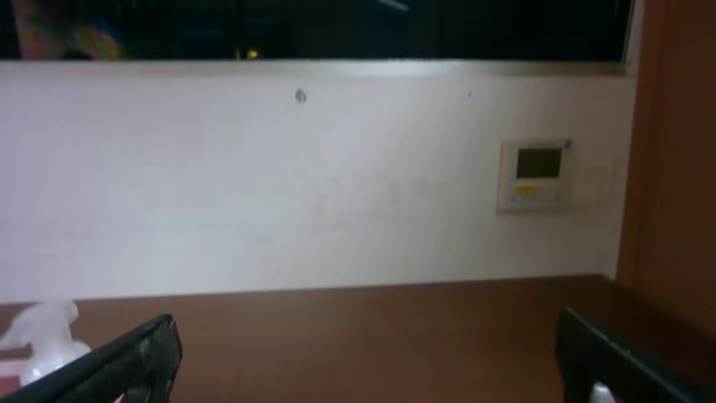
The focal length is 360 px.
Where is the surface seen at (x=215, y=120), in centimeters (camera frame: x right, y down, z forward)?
(-22.4, -12.8, 58.2)

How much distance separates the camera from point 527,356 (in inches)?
18.30

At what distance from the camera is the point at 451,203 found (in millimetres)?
650

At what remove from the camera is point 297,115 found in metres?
0.593

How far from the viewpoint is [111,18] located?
0.577 m

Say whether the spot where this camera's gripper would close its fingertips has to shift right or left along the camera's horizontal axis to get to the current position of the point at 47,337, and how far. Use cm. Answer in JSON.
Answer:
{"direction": "left", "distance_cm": 22.3}

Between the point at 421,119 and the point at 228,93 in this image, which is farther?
the point at 421,119

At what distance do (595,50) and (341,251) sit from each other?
1.955 ft

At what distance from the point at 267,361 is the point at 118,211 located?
0.363 m

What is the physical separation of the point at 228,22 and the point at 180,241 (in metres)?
0.374

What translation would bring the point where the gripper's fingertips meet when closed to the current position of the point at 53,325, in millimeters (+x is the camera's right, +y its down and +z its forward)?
(-221, 57, 169)

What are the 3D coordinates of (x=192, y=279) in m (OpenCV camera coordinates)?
(-0.283, 0.138, 0.634)

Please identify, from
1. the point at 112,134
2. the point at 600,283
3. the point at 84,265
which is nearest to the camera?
the point at 112,134

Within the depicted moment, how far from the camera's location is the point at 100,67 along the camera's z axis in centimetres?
55.2

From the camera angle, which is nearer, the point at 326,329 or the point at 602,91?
the point at 326,329

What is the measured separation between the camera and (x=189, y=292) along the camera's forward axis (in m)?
0.638

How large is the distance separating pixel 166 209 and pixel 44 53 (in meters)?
0.312

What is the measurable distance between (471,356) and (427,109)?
0.384 meters

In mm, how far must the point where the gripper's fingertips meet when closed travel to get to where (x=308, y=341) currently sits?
441

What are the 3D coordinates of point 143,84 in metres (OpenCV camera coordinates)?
(-0.328, -0.180, 0.560)

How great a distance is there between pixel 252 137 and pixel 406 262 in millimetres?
348

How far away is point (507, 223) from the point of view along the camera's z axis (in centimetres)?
66.8

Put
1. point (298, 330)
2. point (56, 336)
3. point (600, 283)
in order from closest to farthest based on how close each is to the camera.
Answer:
point (56, 336) → point (298, 330) → point (600, 283)

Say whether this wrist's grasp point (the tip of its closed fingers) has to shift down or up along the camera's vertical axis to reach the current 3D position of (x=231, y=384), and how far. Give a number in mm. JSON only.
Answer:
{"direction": "down", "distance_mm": 181}

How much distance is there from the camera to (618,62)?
665 mm

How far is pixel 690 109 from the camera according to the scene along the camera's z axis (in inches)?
22.06

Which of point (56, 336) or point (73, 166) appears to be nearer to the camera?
point (56, 336)
